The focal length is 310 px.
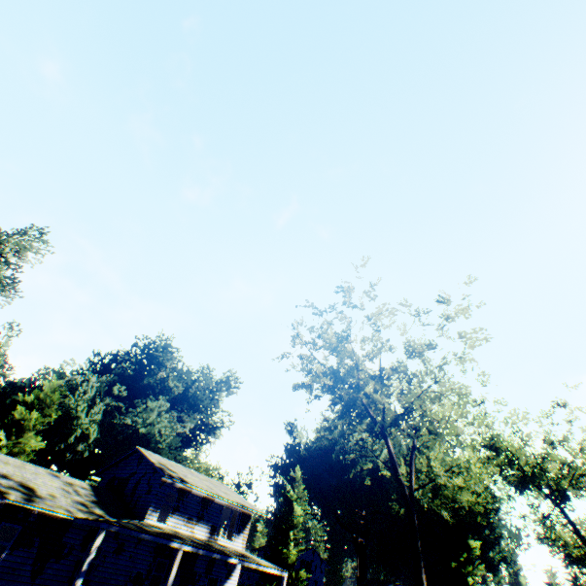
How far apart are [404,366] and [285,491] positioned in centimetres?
4083

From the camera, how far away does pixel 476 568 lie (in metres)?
53.7

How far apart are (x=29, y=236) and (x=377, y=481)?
72511 mm

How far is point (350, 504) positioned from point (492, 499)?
90.2ft

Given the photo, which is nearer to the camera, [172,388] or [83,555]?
[83,555]

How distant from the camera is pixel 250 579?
62.8 meters

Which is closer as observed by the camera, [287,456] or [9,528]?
[9,528]

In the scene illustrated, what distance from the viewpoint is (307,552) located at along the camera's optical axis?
62803mm

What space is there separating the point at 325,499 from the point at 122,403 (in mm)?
48445

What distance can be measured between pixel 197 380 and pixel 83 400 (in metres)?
18.6

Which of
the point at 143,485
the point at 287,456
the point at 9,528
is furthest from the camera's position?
the point at 287,456

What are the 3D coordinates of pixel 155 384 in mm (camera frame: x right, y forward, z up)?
(-20017, 45593, -13490)

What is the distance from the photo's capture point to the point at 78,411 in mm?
37220

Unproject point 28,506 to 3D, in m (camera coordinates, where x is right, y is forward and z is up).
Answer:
(-14.10, 16.90, -11.50)

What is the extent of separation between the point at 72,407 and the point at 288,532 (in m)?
36.2

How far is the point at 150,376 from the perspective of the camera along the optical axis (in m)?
46.9

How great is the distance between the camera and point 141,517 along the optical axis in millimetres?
22338

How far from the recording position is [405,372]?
20495 millimetres

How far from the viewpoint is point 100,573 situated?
1922cm

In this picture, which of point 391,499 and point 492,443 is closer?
point 492,443

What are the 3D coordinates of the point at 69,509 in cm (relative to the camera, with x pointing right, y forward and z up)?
(-1312, 1856, -1283)

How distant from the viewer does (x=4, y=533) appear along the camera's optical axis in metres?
17.0

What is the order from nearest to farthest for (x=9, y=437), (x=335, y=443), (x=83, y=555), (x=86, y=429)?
1. (x=83, y=555)
2. (x=9, y=437)
3. (x=86, y=429)
4. (x=335, y=443)
